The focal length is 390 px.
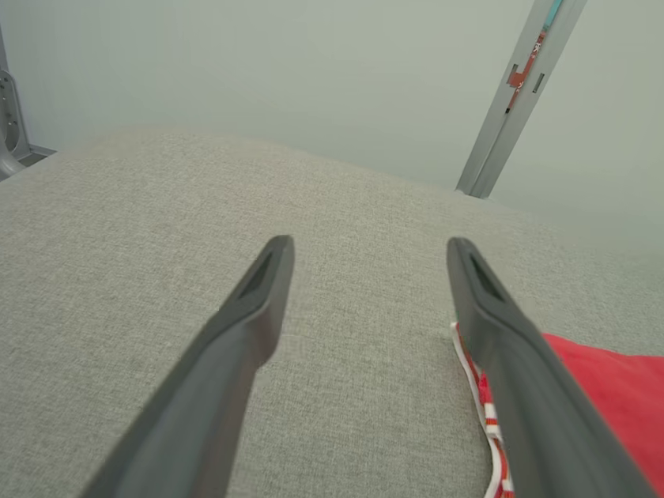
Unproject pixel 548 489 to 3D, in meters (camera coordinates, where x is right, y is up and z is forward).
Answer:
(0.031, -0.034, 0.053)

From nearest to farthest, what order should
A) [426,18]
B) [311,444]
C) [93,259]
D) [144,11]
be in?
1. [311,444]
2. [93,259]
3. [426,18]
4. [144,11]

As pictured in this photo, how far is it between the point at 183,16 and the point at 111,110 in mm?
263

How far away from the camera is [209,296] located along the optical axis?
0.265m

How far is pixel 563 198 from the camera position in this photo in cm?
76.3

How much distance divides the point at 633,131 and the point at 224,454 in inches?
34.33

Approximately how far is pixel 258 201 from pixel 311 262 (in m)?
0.093

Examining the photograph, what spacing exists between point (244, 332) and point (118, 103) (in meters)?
0.892

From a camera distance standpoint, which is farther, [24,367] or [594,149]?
[594,149]

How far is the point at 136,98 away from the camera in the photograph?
78.4 centimetres

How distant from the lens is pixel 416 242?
14.01 inches

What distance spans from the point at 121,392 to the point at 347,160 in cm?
64.8

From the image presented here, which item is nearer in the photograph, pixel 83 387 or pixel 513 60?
pixel 83 387

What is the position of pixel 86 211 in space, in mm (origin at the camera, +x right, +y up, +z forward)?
(-195, 30, 315)

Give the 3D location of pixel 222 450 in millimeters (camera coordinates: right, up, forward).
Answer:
(-18, -33, 66)

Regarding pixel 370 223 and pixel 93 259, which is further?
pixel 370 223

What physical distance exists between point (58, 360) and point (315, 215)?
0.707 feet

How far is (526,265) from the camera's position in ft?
1.189

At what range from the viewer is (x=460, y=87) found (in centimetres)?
67.3

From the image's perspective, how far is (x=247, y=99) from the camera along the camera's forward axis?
0.750 metres

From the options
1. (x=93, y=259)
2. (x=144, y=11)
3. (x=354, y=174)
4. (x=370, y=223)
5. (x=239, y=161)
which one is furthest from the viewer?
(x=144, y=11)

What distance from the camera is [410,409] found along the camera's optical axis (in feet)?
0.747

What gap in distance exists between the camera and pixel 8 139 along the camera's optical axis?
0.853m
